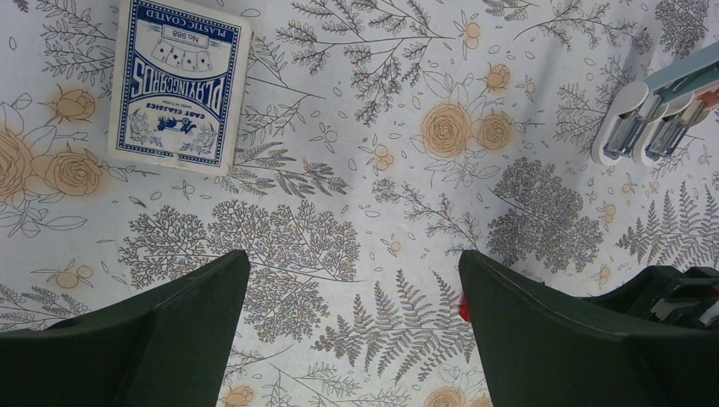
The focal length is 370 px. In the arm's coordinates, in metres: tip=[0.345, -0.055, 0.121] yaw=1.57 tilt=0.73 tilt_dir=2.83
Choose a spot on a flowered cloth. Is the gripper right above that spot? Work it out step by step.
Flowered cloth: pixel (373, 212)
Spot straight below the gripper: (315, 205)
Error right in the image ≈ 0.042 m
Error up in the image ≈ -0.007 m
Image right, in the arm's axes = (cos(yaw), sin(yaw)) = (cos(1.57), sin(1.57)) = (0.001, 1.000)
Image up, in the arm's axes = (-sin(yaw), cos(yaw)) = (-1.000, 0.001)
Move = error right × image right + error up × image up = 0.042 × (0.001, 1.000) + (-0.007) × (-1.000, 0.001) = (0.007, 0.042) m
Target = tip + move = (0.345, -0.055) + (0.007, 0.042) = (0.352, -0.013) m
Length of the move = √(0.007² + 0.042²) = 0.043 m
Lined up (within 0.02 m)? 0.043 ≥ 0.02, so no
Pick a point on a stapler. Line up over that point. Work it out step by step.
Stapler: pixel (649, 119)
Spot straight below the gripper: (315, 205)
Error right in the image ≈ 0.263 m
Error up in the image ≈ 0.063 m
Image right, in the arm's axes = (cos(yaw), sin(yaw)) = (cos(1.57), sin(1.57)) = (0.001, 1.000)
Image up, in the arm's axes = (-sin(yaw), cos(yaw)) = (-1.000, 0.001)
Move = error right × image right + error up × image up = 0.263 × (0.001, 1.000) + 0.063 × (-1.000, 0.001) = (-0.063, 0.263) m
Target = tip + move = (0.345, -0.055) + (-0.063, 0.263) = (0.282, 0.208) m
Length of the move = √((-0.063)² + 0.263²) = 0.270 m
Lined up before the move (within 0.02 m)? 0.270 ≥ 0.02, so no
